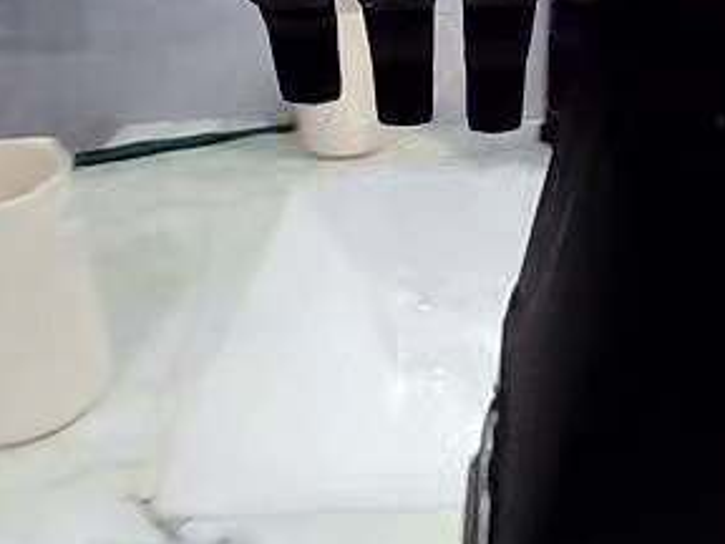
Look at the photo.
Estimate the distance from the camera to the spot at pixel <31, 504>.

Estimated at 345 millimetres.

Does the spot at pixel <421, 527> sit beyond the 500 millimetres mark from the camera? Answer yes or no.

No.

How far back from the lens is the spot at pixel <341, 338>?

Maybe 421 millimetres.

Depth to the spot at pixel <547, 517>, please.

Its depth is about 64 millimetres.

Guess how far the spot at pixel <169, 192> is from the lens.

592 millimetres.

